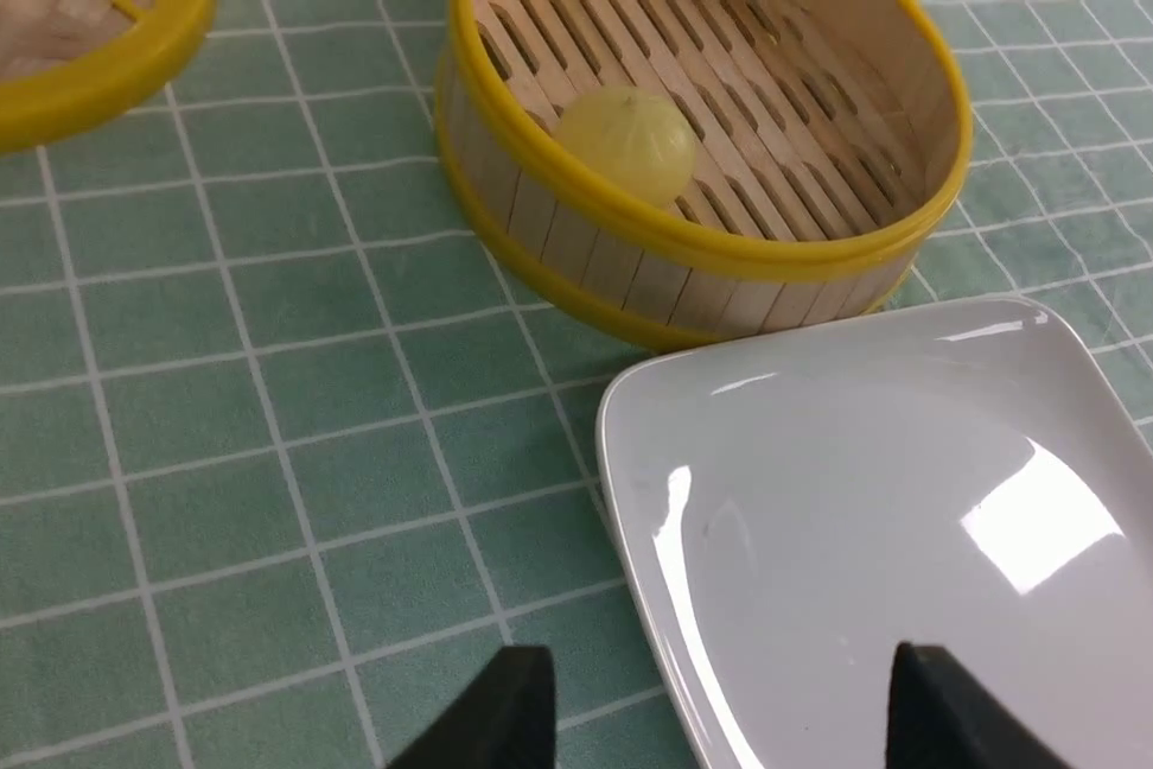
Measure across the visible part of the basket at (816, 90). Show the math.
Real size: about 21.0 cm
Edge pixels: (446, 175), (963, 175)
Size in pixels = 963 - 446 = 517 px
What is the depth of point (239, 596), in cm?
32.8
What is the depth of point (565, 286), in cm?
41.7
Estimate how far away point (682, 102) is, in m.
0.473
